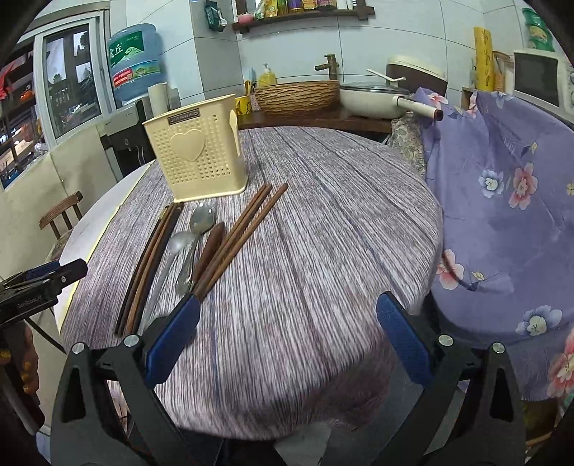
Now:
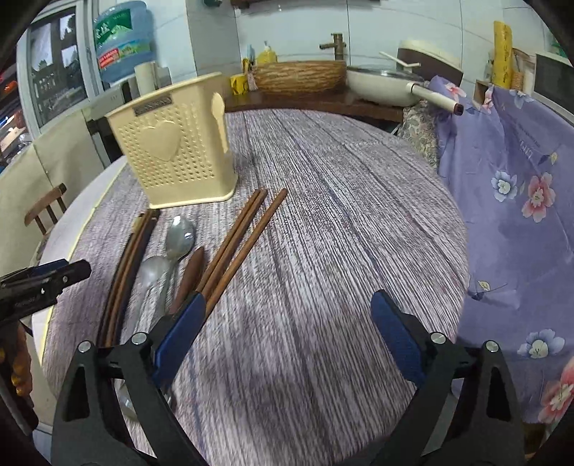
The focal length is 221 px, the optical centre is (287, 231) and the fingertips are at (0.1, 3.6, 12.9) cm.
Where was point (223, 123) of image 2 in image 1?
[236, 133]
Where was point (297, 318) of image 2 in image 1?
[295, 262]
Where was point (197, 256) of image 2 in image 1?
[218, 228]
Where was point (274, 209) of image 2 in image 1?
[277, 197]
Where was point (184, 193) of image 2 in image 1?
[205, 188]
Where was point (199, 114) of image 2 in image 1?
[220, 125]
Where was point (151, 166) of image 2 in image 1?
[179, 166]
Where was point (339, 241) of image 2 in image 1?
[328, 214]
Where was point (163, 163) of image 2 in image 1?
[189, 163]
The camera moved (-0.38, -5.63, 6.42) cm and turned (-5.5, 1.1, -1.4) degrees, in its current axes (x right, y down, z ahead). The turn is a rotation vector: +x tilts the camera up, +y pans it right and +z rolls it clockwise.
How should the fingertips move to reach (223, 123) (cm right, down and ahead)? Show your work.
Match in image 1: (236, 133)
Lens distortion: too large to triangulate
Depth by eye: about 24.4 cm
Right of the camera: about -8.0 cm
Down from the camera: about -13.5 cm
From the fingertips = (right, down, depth) - fingertips = (-8.0, -13.5, 24.4) - (0.1, 3.6, 12.9) = (-8.1, -17.1, 11.5) cm
Would the fingertips close on that exact spot? no
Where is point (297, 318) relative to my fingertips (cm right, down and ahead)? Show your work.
Match in image 1: (295, 262)
Lens distortion: small
Without the rotation = (295, 262) rotated by (5.5, -1.1, 1.4) degrees = (290, 241)
Disparity in y = 241 - 318 = -77 px
Pixels from centre = 241 - 231 = 10 px
Depth = (focal length * move down - pixels from centre * move ahead) / disparity = (221 * (-5.63) - 10 * 6.42) / (-77) = (-1244.23 - 64.2) / (-77) = -1308.43 / (-77) = 17.0 cm
Right of the camera: about 0.8 cm
Down from the camera: about 7.1 cm
From the fingertips = (right, down, depth) - fingertips = (0.8, 7.1, 17.0) - (0.1, 3.6, 12.9) = (0.7, 3.5, 4.1) cm
Would the fingertips close on that exact spot? no
